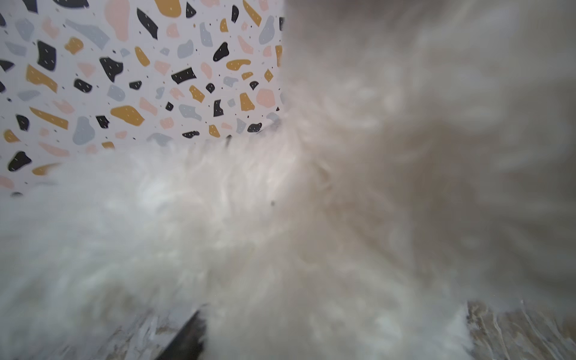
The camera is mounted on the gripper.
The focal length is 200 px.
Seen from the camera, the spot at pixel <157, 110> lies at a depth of 50 cm.
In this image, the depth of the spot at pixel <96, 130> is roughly 47 cm.
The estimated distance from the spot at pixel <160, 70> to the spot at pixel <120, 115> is 14 cm.
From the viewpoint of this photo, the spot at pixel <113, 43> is 42 cm away.
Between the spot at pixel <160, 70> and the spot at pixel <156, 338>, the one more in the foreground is the spot at pixel <156, 338>.
